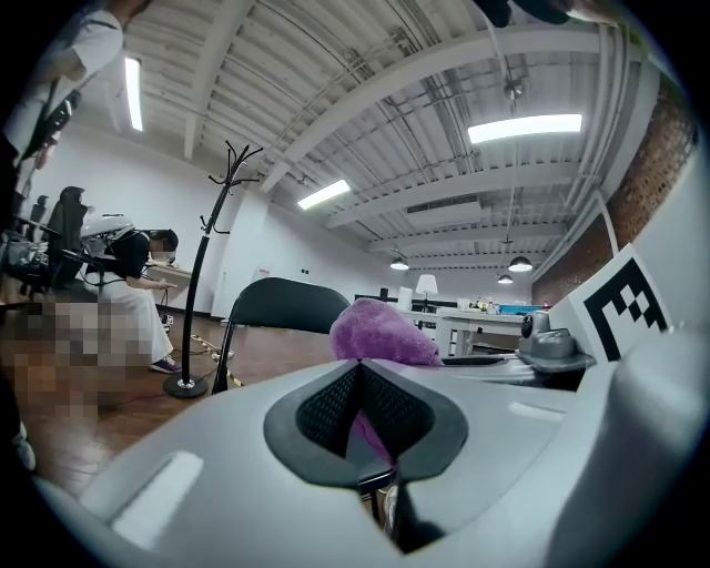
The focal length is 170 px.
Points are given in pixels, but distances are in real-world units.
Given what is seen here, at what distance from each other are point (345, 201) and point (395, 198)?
3.819ft

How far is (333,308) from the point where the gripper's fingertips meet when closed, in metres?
0.513

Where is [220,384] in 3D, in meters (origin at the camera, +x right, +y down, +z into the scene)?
(-0.352, 0.272, 0.324)

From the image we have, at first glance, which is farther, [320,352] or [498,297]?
[498,297]

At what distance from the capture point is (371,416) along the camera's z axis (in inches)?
3.54

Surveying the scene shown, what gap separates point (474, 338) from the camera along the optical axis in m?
0.832

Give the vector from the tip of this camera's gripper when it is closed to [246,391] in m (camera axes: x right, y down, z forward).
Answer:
(-0.061, 0.001, -0.045)

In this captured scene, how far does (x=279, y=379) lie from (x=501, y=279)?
589.9 cm

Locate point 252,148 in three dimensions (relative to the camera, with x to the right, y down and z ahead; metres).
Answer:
(-1.709, -2.204, 2.084)

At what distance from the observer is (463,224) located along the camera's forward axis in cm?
356.7

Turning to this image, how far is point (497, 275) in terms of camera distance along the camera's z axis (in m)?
4.160

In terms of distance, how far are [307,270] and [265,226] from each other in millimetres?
1362

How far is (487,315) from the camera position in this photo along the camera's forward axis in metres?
0.572

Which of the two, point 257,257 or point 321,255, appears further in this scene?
point 321,255

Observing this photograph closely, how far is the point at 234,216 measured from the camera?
2664mm

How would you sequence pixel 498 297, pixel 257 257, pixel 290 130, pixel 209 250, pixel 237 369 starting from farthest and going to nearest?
pixel 498 297 → pixel 257 257 → pixel 209 250 → pixel 290 130 → pixel 237 369

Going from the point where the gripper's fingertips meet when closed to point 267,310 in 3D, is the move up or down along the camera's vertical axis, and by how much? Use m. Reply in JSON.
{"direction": "down", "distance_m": 0.042}

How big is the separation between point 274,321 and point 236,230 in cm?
304.4

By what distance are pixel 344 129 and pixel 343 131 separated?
0.041 m

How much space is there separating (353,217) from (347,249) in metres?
1.238

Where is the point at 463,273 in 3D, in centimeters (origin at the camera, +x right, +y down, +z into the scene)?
(336.2, -22.0, 470.1)

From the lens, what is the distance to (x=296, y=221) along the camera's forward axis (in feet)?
11.975

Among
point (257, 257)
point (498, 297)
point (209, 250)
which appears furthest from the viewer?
point (498, 297)

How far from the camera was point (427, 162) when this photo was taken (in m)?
2.174

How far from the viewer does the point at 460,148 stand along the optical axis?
1.753 metres

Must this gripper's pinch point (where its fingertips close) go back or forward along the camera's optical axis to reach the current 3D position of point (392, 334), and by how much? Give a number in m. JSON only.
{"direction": "forward", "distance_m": 0.020}

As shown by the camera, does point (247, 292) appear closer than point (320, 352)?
Yes
